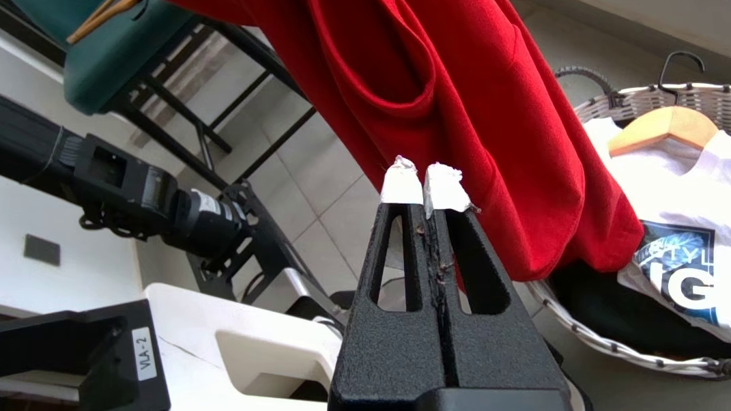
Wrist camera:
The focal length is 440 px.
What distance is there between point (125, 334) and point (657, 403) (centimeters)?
79.1 centimeters
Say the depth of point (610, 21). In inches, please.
39.0 inches
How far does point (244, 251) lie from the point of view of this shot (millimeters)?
673 millimeters
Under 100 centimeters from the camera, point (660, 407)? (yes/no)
Yes
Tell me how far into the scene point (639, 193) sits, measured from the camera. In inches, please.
20.8 inches
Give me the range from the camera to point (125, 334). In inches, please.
12.1 inches
